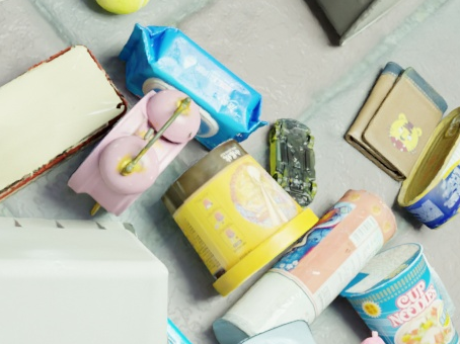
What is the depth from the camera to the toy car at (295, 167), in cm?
97.7
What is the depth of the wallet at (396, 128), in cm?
105.2
